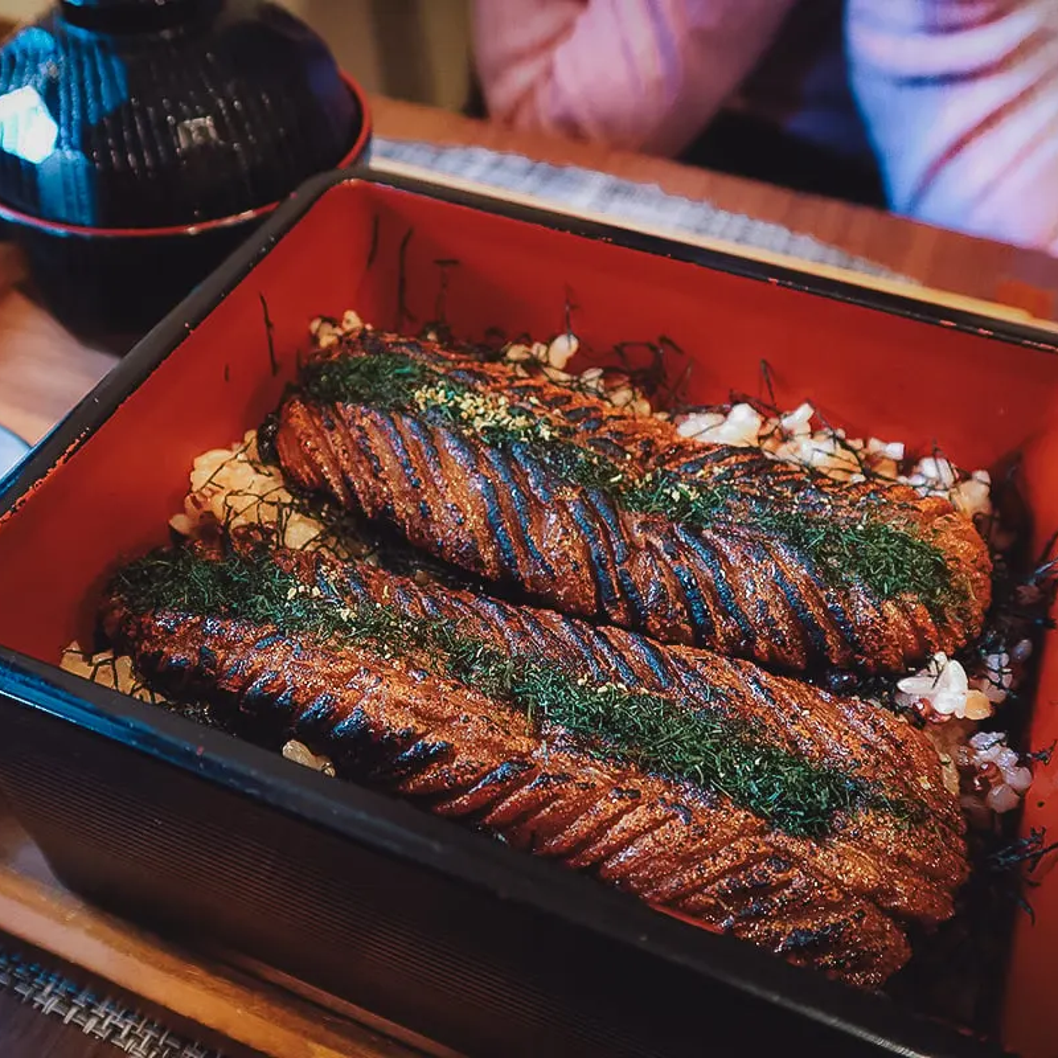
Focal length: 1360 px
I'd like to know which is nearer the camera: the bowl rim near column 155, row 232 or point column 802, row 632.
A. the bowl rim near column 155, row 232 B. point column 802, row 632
B.
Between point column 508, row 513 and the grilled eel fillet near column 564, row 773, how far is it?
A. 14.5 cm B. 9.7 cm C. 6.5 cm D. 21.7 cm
C.
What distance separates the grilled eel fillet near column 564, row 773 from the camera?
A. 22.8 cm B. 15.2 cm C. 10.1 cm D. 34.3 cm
A.
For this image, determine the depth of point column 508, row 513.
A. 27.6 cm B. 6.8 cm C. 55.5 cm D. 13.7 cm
A.
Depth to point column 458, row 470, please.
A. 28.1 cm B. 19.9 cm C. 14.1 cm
A.
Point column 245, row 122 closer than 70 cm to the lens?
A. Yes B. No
A.
